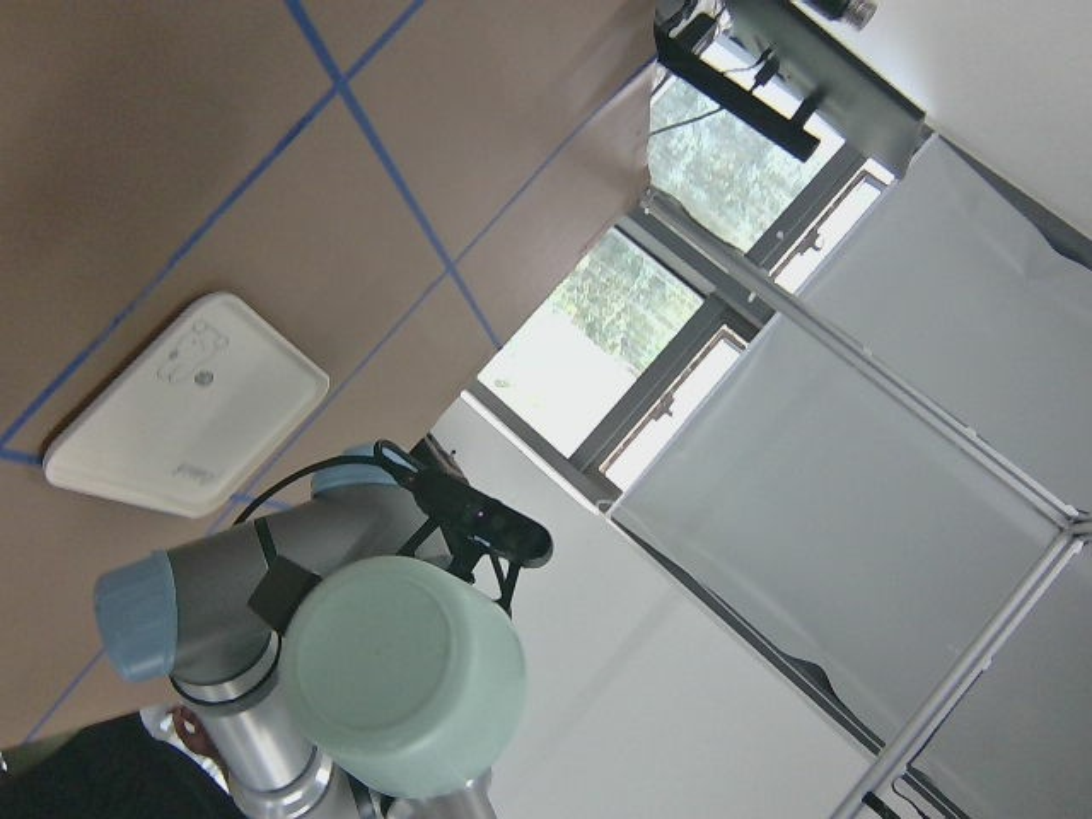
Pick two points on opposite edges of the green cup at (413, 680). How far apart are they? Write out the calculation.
Actual size: about 13.0 cm
Edge pixels: (306, 600), (504, 748)
Size in the image = sqrt((504 - 306)^2 + (748 - 600)^2) = 247 px
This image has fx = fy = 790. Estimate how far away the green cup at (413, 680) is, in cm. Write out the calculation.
Distance = focal length * actual size / size in the image = 790 * 13.0 / 247 = 41.6 cm
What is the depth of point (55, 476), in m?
0.691
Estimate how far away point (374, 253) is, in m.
0.869
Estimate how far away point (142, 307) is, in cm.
64.7
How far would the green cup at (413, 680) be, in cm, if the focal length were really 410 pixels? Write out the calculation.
Distance = focal length * actual size / size in the image = 410 * 13.0 / 247 = 21.6 cm
